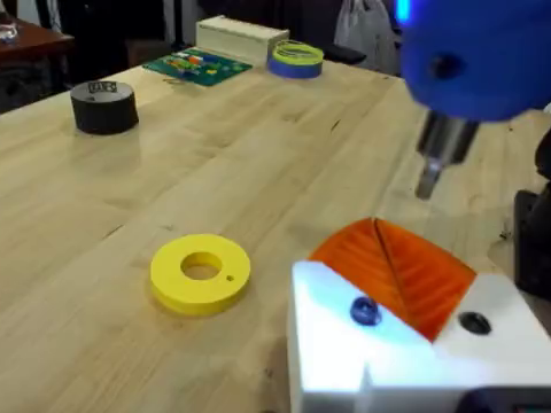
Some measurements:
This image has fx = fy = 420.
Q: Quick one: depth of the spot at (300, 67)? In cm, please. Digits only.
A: 84.1
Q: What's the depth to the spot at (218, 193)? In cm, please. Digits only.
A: 49.3
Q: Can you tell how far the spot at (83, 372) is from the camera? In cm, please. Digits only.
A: 29.3
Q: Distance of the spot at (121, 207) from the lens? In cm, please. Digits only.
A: 45.2
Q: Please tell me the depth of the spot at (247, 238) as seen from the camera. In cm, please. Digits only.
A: 43.2
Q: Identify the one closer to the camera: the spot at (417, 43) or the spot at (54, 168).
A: spot at (417, 43)
